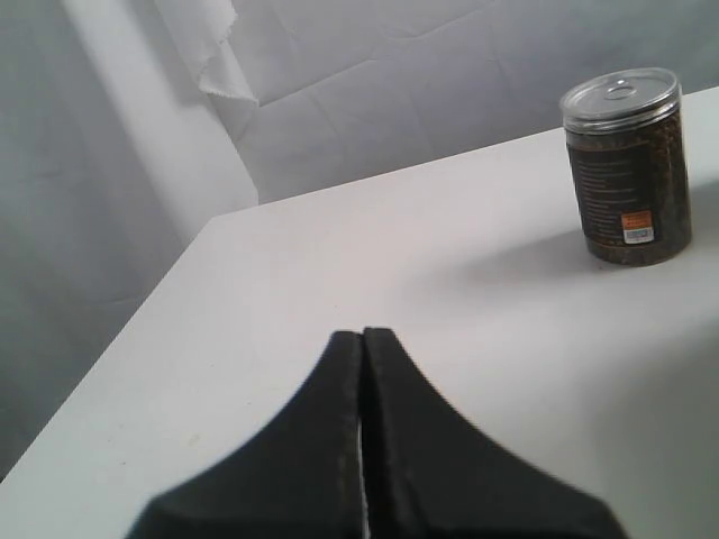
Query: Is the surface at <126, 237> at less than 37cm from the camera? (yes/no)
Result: no
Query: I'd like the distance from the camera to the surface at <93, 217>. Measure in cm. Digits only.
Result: 85.0
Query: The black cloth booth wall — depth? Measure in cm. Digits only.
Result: no black cloth booth wall visible
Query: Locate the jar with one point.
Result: <624, 167>
